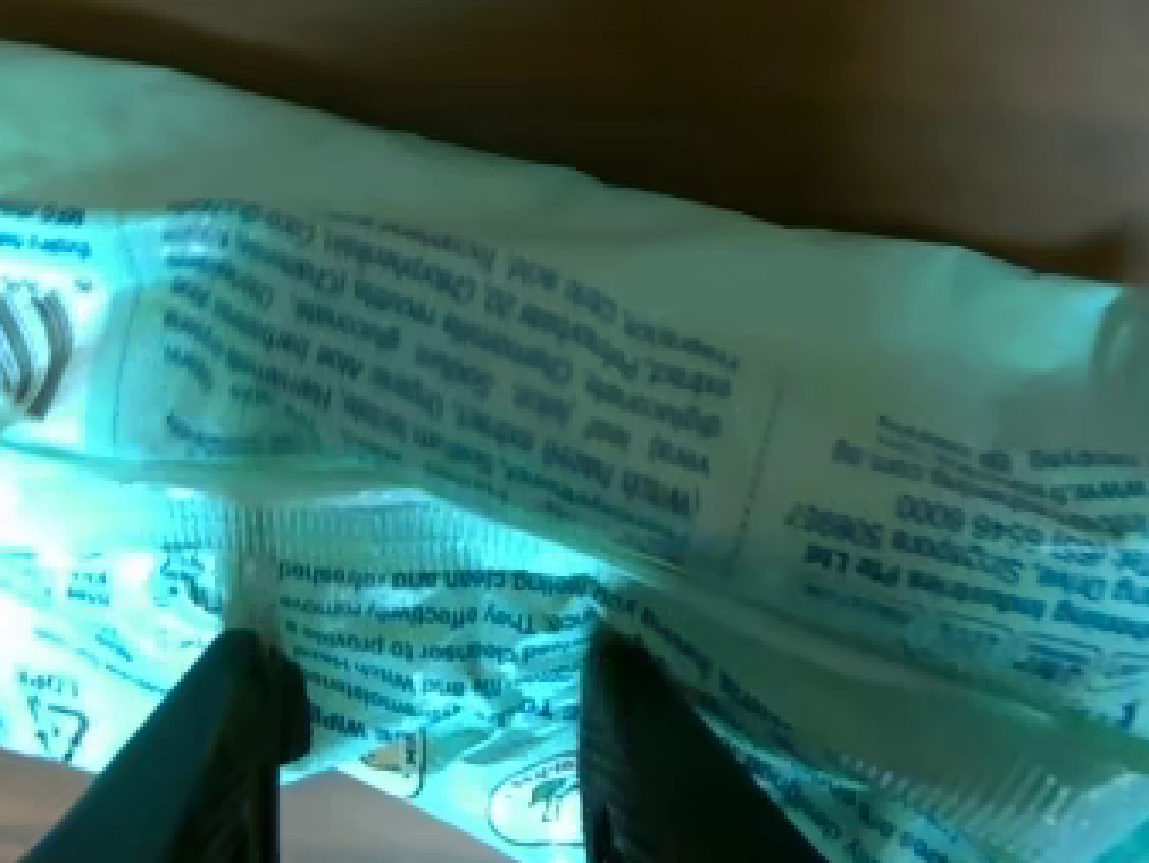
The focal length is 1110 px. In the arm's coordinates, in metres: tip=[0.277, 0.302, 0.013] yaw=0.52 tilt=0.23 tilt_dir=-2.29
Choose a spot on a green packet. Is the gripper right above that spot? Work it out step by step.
Green packet: at (410, 400)
Where the gripper would land: (455, 694)
Offset right in the image: about -0.005 m
Offset up in the image: about 0.024 m
Image right, in the arm's axes = (cos(yaw), sin(yaw)) = (cos(0.52), sin(0.52)) = (0.868, 0.497)
Image up, in the arm's axes = (-sin(yaw), cos(yaw)) = (-0.497, 0.868)
Move = offset right * image right + offset up * image up = -0.005 * (0.868, 0.497) + 0.024 * (-0.497, 0.868) = (-0.016, 0.018) m
Goal = tip + move = (0.277, 0.302) + (-0.016, 0.018) = (0.261, 0.320) m
Length of the move = sqrt((-0.016)^2 + 0.018^2) = 0.024 m
Lined up (within 0.02 m)? 0.024 >= 0.02, so no
